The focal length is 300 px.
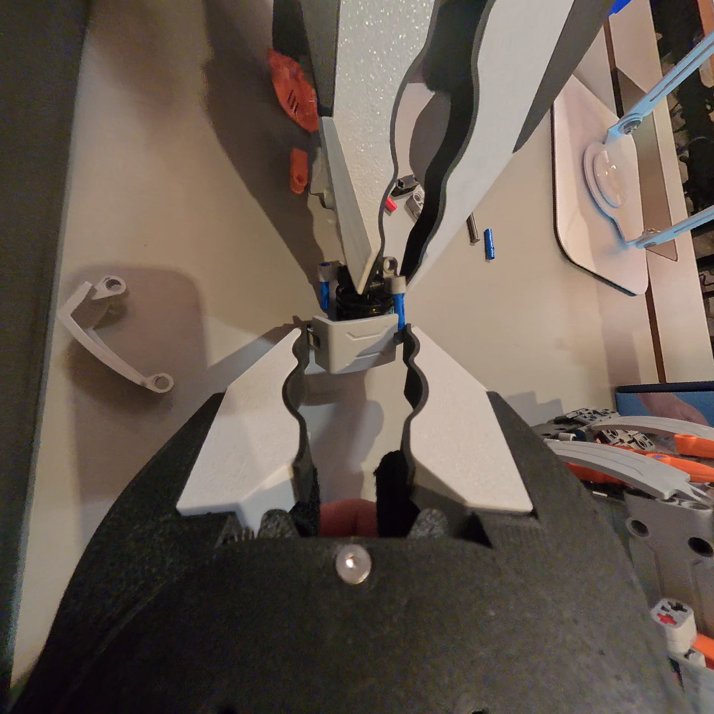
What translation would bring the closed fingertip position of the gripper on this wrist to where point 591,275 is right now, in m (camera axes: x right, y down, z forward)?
(0.232, -0.066, 0.145)

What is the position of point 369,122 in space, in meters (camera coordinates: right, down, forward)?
(0.004, -0.071, 0.090)

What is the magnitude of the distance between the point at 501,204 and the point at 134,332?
0.271m

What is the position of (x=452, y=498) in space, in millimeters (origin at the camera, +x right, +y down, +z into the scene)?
(21, 30, 64)

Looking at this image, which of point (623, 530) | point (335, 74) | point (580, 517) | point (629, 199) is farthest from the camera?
point (629, 199)

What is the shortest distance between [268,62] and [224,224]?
0.093 meters

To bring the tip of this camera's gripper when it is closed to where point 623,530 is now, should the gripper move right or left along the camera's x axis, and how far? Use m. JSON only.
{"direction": "right", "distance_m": 0.109}

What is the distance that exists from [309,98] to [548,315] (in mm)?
237

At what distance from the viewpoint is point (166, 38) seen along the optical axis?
0.146 m

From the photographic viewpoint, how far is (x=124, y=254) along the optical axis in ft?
0.417

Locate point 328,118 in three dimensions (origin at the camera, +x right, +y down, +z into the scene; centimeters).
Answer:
(-0.8, -7.0, 8.8)

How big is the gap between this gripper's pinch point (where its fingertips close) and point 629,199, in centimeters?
40.4

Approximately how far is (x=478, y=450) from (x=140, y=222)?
0.524ft

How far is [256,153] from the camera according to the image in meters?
0.159

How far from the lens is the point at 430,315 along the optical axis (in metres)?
0.198

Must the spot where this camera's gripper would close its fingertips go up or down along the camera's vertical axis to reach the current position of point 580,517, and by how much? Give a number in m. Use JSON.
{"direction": "down", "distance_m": 0.047}

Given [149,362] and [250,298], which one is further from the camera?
[250,298]

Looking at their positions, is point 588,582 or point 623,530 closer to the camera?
point 588,582

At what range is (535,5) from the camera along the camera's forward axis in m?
0.083

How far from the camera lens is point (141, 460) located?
0.120m

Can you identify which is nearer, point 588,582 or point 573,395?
point 588,582

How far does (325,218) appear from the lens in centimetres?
17.3

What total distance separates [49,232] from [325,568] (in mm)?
149

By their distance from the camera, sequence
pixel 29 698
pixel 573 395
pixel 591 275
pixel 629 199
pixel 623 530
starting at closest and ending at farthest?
pixel 29 698 < pixel 623 530 < pixel 573 395 < pixel 591 275 < pixel 629 199

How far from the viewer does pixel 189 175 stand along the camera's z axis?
0.469ft

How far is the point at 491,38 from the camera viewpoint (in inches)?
3.35

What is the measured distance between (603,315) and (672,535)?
25.7 centimetres
